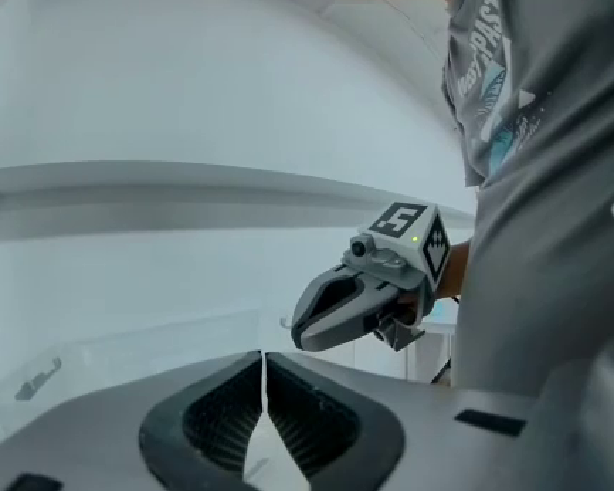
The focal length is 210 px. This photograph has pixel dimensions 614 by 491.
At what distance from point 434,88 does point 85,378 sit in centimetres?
331.3

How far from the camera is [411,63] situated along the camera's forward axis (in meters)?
1.631

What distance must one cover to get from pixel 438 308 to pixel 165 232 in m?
1.332

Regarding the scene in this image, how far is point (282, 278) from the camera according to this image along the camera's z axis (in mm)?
744

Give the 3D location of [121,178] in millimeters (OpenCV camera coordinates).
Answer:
(-480, -181, 416)

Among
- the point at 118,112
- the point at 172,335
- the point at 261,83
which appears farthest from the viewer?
the point at 261,83

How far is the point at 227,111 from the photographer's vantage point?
1.852ft

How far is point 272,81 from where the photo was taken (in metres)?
0.708

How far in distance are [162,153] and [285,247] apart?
0.495 meters

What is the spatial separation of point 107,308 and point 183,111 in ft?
1.863

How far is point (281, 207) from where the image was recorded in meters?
0.766

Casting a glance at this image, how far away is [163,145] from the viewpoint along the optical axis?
416 mm

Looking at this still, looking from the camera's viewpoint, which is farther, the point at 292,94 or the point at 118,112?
the point at 292,94

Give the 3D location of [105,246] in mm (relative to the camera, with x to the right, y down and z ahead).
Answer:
(-514, 4, 404)

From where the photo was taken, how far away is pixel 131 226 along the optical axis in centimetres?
45.4

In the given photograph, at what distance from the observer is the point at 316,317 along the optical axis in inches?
7.56

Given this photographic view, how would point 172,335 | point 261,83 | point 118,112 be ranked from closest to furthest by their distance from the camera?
point 118,112
point 172,335
point 261,83

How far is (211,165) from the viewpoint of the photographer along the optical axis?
0.526 metres

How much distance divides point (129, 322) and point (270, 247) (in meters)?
0.489

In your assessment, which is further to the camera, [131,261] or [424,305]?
[131,261]

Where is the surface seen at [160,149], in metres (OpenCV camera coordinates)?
(-0.346, -0.237, 0.414)

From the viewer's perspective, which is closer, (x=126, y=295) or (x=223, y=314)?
(x=126, y=295)

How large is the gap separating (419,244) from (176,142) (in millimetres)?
552
